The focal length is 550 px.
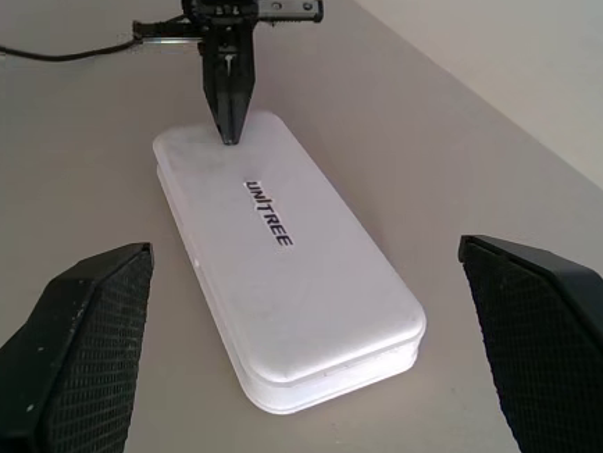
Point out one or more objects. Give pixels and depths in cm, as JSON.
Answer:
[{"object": "case", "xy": [293, 266], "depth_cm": 27.2}]

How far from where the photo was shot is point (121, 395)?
80mm

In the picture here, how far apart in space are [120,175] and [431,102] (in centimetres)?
24.3

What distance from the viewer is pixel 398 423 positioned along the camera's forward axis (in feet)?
0.79

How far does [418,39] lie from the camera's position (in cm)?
51.6

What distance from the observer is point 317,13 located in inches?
13.33

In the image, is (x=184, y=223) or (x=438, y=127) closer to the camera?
(x=184, y=223)

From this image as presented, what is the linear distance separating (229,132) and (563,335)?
0.925 feet

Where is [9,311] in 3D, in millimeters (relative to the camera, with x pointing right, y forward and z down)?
(-148, 269, 43)

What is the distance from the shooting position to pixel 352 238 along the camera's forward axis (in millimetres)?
289

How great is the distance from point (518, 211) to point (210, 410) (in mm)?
221

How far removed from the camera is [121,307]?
3.21 inches

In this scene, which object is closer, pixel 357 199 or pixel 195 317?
pixel 195 317

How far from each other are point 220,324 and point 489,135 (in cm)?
25.4

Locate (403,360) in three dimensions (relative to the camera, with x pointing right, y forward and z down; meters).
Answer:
(0.045, 0.251, 0.060)

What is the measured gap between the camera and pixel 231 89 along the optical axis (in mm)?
328

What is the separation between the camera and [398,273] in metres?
0.30

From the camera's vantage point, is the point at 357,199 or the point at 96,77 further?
the point at 96,77
